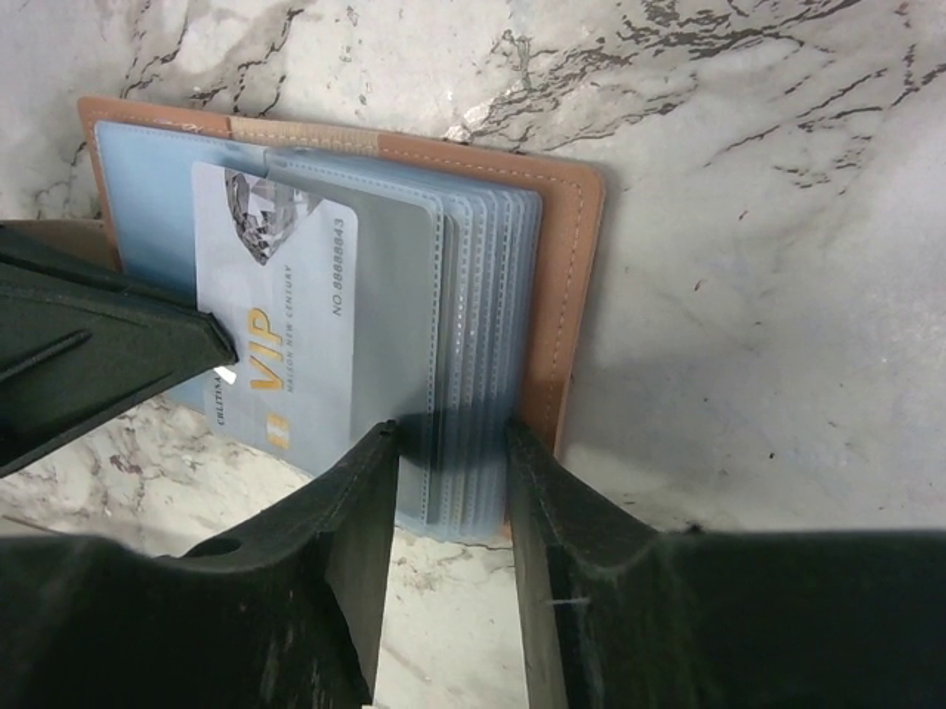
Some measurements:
Question: To centre the VIP credit card seen at (277, 244) in the next shot, should the wrist yaw left or right?
a. left
b. right
Answer: a.

Question: Suppose a robot must pull the VIP credit card seen at (277, 244), not push it, so it lines up with the image centre. Which side of the VIP credit card seen at (277, 244) should the gripper hold, right or left?
a. right
b. left
Answer: a.

